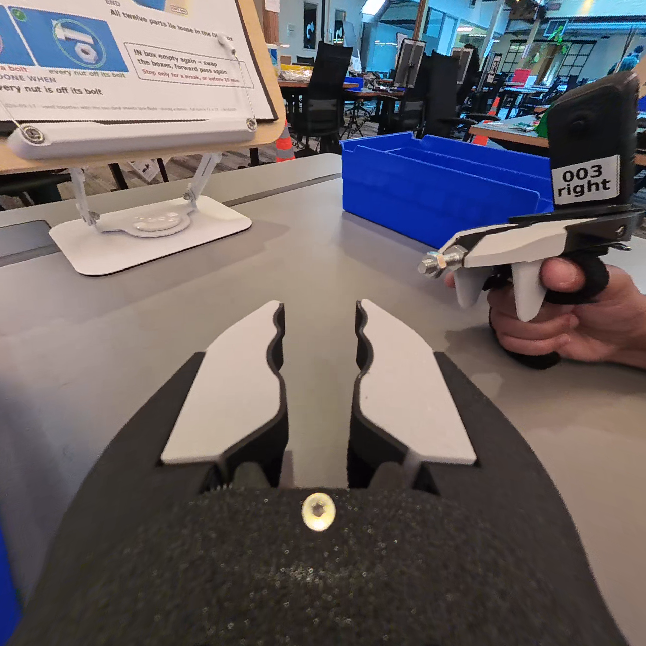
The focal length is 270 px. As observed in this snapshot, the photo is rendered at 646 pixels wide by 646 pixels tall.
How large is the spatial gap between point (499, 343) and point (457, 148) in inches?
15.89

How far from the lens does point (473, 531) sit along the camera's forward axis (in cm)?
4.7

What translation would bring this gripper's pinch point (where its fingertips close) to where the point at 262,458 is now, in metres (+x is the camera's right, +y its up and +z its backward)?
(-0.015, -0.045, 0.072)

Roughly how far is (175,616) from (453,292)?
13.42 inches

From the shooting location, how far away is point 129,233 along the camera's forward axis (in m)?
0.359

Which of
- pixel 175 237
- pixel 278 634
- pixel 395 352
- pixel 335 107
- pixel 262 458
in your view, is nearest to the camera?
pixel 278 634

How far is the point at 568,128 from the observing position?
0.198m

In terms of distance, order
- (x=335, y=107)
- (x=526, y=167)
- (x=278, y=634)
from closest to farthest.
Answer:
(x=278, y=634) → (x=526, y=167) → (x=335, y=107)

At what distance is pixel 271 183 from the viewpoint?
1.863ft

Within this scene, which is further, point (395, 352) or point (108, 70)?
point (108, 70)

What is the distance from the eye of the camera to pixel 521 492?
0.056 metres

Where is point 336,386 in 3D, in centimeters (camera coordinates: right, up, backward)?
(1.1, -5.1, -21.5)

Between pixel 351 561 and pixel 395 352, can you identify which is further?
pixel 395 352

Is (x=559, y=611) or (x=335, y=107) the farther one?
(x=335, y=107)

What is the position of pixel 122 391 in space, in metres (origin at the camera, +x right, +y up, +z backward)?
(-0.148, -0.051, -0.201)

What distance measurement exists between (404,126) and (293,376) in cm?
378.6

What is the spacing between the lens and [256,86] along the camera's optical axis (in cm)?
32.3

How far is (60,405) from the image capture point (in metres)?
0.190

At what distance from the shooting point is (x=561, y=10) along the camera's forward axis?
4784 mm

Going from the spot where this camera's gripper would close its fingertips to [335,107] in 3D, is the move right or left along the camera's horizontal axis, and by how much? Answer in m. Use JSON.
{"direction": "right", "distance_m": 0.132}

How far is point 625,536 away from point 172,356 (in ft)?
1.053

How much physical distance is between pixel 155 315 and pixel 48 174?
70.25 inches

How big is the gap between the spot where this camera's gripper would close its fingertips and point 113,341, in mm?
205

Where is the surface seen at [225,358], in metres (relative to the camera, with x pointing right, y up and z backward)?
(-0.032, -0.012, -0.090)

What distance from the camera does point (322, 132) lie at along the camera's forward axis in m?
2.756

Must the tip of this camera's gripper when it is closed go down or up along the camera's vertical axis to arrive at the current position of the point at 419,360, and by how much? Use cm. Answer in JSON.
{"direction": "down", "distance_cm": 2.2}

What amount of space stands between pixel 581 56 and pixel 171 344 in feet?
26.635
